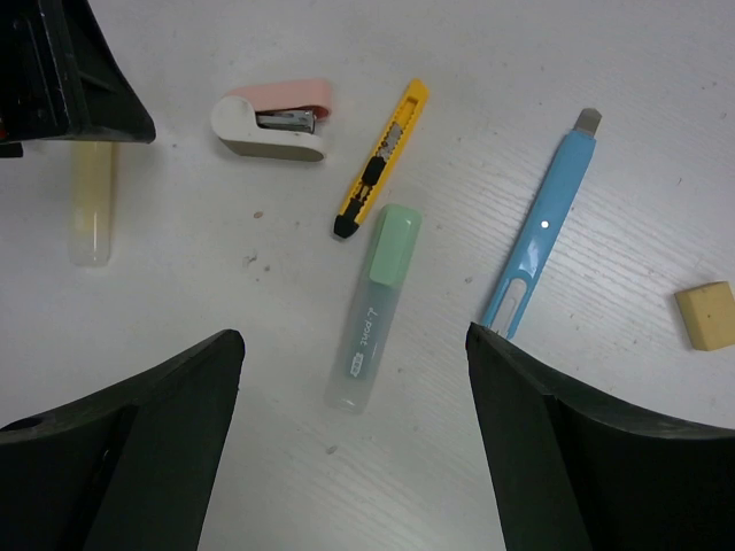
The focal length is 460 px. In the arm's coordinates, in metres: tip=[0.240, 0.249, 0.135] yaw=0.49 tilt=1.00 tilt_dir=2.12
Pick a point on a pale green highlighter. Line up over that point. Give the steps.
Pale green highlighter: at (372, 304)
Going straight down, the gripper lands at: (377, 337)
Gap right in the image ≈ -0.002 m
Gap up in the image ≈ 0.017 m
Image right, in the arm's axes = (cos(yaw), sin(yaw)) = (cos(0.49), sin(0.49)) = (0.882, 0.471)
Image up, in the arm's axes = (-sin(yaw), cos(yaw)) = (-0.471, 0.882)
Move = gap right * image right + gap up * image up = -0.002 * (0.882, 0.471) + 0.017 * (-0.471, 0.882) = (-0.010, 0.014) m
New position = tip + move = (0.240, 0.249) + (-0.010, 0.014) = (0.230, 0.263) m
Distance to move = sqrt((-0.010)^2 + 0.014^2) = 0.017 m
Lined up already (within 0.02 m)? 0.017 < 0.02, so yes
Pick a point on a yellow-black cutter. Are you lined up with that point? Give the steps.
Yellow-black cutter: at (380, 158)
Going straight down, the gripper lands at: (377, 337)
Gap right in the image ≈ 0.004 m
Gap up in the image ≈ 0.100 m
Image right, in the arm's axes = (cos(yaw), sin(yaw)) = (cos(0.49), sin(0.49)) = (0.882, 0.471)
Image up, in the arm's axes = (-sin(yaw), cos(yaw)) = (-0.471, 0.882)
Move = gap right * image right + gap up * image up = 0.004 * (0.882, 0.471) + 0.100 * (-0.471, 0.882) = (-0.044, 0.090) m
New position = tip + move = (0.240, 0.249) + (-0.044, 0.090) = (0.196, 0.339) m
Distance to move = sqrt((-0.044)^2 + 0.090^2) = 0.100 m
Lined up (within 0.02 m)? 0.100 >= 0.02, so no
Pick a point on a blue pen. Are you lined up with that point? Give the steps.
Blue pen: at (540, 229)
Going straight down, the gripper lands at: (377, 337)
Gap right in the image ≈ 0.090 m
Gap up in the image ≈ 0.058 m
Image right, in the arm's axes = (cos(yaw), sin(yaw)) = (cos(0.49), sin(0.49)) = (0.882, 0.471)
Image up, in the arm's axes = (-sin(yaw), cos(yaw)) = (-0.471, 0.882)
Move = gap right * image right + gap up * image up = 0.090 * (0.882, 0.471) + 0.058 * (-0.471, 0.882) = (0.052, 0.094) m
New position = tip + move = (0.240, 0.249) + (0.052, 0.094) = (0.292, 0.343) m
Distance to move = sqrt(0.052^2 + 0.094^2) = 0.107 m
Lined up (within 0.02 m)? 0.107 >= 0.02, so no
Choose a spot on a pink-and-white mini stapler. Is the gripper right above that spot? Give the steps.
Pink-and-white mini stapler: at (272, 118)
Going straight down, the gripper lands at: (377, 337)
Gap right in the image ≈ -0.055 m
Gap up in the image ≈ 0.121 m
Image right, in the arm's axes = (cos(yaw), sin(yaw)) = (cos(0.49), sin(0.49)) = (0.882, 0.471)
Image up, in the arm's axes = (-sin(yaw), cos(yaw)) = (-0.471, 0.882)
Move = gap right * image right + gap up * image up = -0.055 * (0.882, 0.471) + 0.121 * (-0.471, 0.882) = (-0.106, 0.081) m
New position = tip + move = (0.240, 0.249) + (-0.106, 0.081) = (0.134, 0.330) m
Distance to move = sqrt((-0.106)^2 + 0.081^2) = 0.133 m
Lined up (within 0.02 m)? 0.133 >= 0.02, so no
